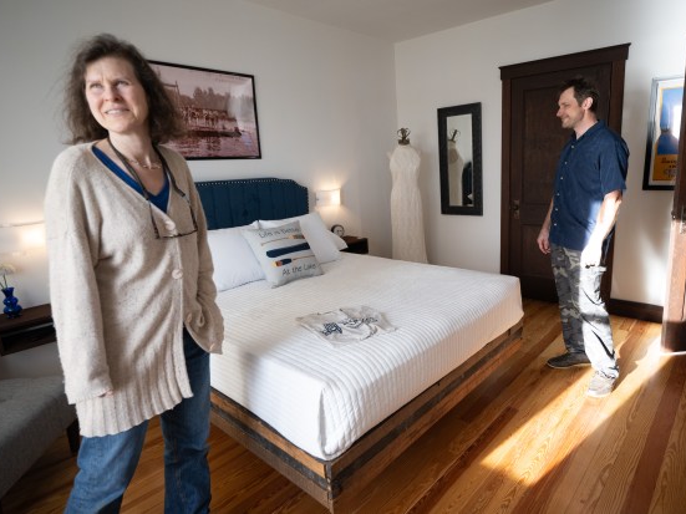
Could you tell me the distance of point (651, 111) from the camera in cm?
300

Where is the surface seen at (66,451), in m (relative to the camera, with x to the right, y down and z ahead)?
(-1.42, 1.00, 2.10)

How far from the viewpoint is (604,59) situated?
314cm

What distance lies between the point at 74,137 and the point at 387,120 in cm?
377

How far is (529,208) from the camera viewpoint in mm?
3762

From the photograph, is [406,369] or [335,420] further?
[406,369]

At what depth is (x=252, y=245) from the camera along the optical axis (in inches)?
105

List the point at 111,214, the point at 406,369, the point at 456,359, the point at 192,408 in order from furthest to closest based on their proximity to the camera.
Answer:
1. the point at 456,359
2. the point at 406,369
3. the point at 192,408
4. the point at 111,214

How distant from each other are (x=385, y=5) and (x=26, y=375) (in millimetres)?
3737

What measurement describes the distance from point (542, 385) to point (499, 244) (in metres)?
1.96

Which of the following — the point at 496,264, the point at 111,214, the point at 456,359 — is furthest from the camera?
the point at 496,264

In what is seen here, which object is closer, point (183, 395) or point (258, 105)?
point (183, 395)

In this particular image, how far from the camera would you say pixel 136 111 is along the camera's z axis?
1.09 meters

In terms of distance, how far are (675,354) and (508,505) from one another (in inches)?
75.1

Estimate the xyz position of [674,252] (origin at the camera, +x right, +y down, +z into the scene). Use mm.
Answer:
(2069, -31, 2500)

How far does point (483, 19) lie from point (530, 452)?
12.1 ft

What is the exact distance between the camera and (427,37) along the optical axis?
13.7ft

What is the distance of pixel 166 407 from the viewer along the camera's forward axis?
1.13 metres

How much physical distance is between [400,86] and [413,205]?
1449 mm

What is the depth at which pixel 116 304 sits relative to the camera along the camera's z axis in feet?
3.40

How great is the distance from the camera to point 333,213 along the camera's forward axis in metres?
4.06

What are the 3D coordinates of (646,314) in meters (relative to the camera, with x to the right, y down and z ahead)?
(2.46, 0.46, 3.24)
